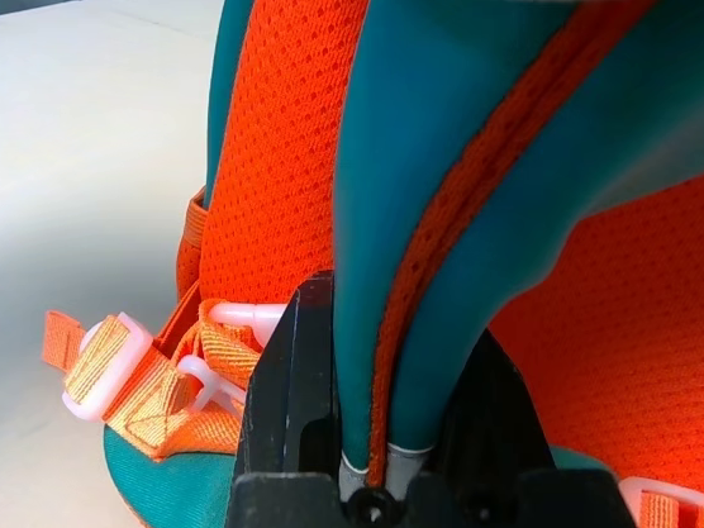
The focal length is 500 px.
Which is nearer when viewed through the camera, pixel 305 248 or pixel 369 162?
pixel 369 162

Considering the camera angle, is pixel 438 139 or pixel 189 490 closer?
pixel 438 139

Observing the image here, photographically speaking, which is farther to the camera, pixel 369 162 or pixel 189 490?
pixel 189 490

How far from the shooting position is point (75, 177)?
0.36 m

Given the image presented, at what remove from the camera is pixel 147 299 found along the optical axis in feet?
0.89

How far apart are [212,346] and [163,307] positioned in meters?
0.16

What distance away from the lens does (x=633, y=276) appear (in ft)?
0.37

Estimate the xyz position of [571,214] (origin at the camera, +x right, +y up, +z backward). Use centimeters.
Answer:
(2.7, 0.6, -6.3)

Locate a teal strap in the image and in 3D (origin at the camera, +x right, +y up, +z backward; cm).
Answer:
(442, 209), at (1.1, 0.7, -6.2)

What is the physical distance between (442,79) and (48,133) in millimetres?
445

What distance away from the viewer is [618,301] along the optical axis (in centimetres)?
11.6

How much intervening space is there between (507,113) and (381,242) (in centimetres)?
2.2

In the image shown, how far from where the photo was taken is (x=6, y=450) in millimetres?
201

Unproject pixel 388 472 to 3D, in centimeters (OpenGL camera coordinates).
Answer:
(0.6, -3.8, -9.1)

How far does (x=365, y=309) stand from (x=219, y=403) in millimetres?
75

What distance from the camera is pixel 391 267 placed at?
0.07 metres

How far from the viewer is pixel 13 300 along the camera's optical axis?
26.2 centimetres

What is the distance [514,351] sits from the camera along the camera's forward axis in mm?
125
